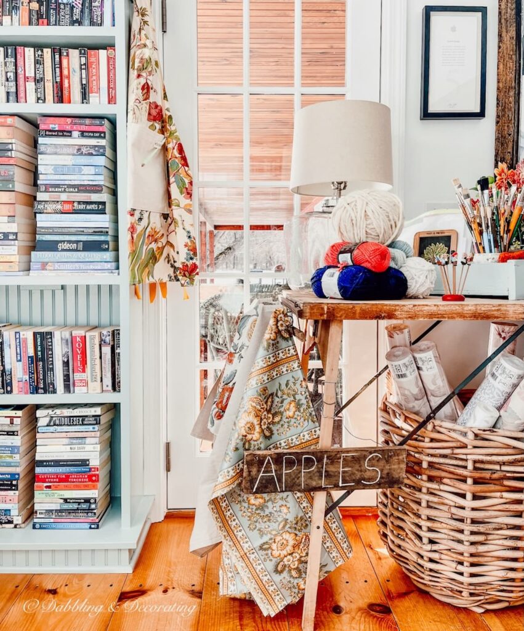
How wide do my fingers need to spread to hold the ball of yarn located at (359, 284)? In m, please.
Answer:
0.090m.
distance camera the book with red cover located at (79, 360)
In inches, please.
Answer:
105.5in.
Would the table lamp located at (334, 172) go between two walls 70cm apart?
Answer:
Yes.
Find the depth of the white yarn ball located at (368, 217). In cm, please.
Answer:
221.7cm.
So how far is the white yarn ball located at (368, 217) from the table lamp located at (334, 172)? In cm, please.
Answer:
35.1cm.
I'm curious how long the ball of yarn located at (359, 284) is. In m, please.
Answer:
0.254m.
